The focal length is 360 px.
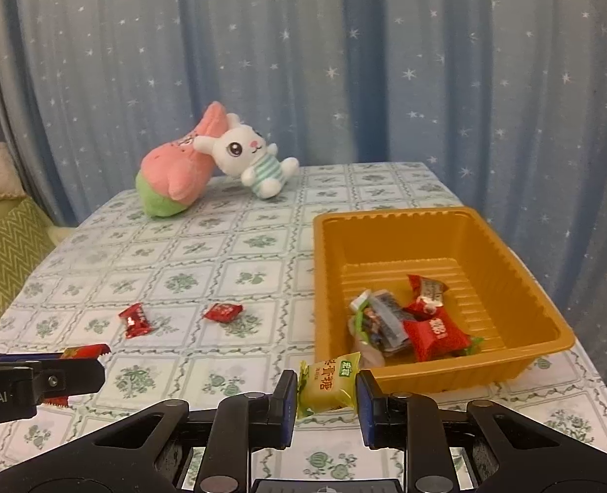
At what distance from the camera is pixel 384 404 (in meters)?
0.09

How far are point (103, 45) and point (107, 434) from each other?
126.2 cm

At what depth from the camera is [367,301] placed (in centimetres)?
35.8

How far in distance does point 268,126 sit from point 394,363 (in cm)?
78.3

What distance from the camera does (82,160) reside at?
121.0cm

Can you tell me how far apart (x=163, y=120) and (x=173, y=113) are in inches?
1.60

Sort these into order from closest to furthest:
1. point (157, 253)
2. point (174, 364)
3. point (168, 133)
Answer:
1. point (174, 364)
2. point (157, 253)
3. point (168, 133)

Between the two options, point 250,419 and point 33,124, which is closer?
point 250,419

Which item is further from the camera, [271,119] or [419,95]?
[271,119]

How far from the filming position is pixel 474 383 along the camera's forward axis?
276 mm

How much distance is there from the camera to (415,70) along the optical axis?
30.54 inches

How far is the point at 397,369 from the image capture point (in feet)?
0.80

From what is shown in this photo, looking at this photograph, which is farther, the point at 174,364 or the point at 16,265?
the point at 16,265

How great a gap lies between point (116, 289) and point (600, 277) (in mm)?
1293

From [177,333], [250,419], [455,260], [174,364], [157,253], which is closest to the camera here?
[250,419]

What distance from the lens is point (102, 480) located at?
0.161 feet

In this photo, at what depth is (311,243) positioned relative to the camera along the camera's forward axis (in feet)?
1.74

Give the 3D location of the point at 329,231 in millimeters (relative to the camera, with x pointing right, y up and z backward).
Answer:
(33, 19, -466)

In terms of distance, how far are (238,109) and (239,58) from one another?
0.468 ft

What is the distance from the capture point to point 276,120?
0.94 m

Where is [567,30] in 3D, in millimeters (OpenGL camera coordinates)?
(578, 522, -567)

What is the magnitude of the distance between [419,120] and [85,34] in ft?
3.59

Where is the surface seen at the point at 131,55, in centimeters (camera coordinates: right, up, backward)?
(-52.0, 59.1, -92.2)
